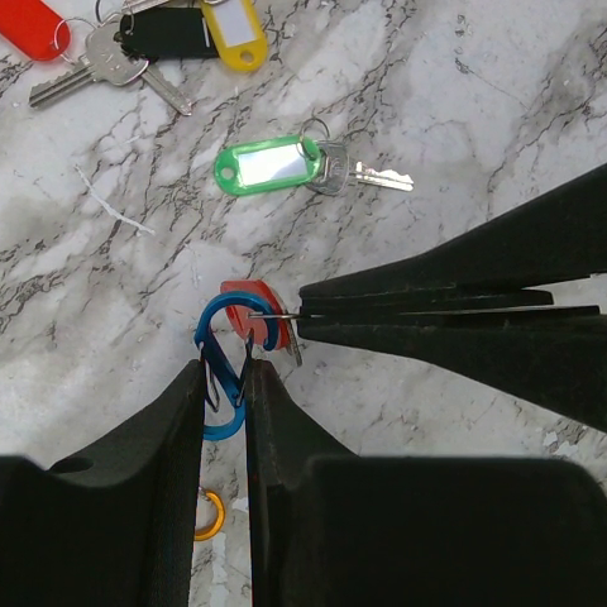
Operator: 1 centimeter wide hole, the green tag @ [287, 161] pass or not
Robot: No
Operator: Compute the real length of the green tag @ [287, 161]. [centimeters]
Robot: I make the green tag @ [287, 161] about 4.9 centimeters.
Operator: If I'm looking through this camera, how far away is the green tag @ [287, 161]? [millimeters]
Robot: The green tag @ [287, 161] sits about 222 millimeters away.
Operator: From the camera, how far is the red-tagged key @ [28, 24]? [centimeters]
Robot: Roughly 20.3 centimeters from the viewpoint.
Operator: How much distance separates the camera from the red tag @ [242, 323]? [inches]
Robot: Depth: 5.8 inches.
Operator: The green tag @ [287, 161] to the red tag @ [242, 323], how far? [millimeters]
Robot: Around 104 millimeters.
